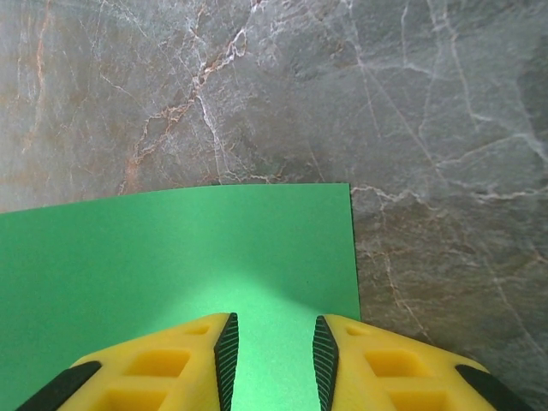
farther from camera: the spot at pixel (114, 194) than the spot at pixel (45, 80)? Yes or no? No
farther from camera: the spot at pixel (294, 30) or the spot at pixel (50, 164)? The spot at pixel (50, 164)
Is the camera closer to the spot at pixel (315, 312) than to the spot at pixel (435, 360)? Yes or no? No
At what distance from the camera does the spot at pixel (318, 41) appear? Approximately 7.5 centimetres
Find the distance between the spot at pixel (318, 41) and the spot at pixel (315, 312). Approximately 6.9 centimetres
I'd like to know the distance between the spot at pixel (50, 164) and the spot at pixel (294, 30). Approximately 21.7 centimetres
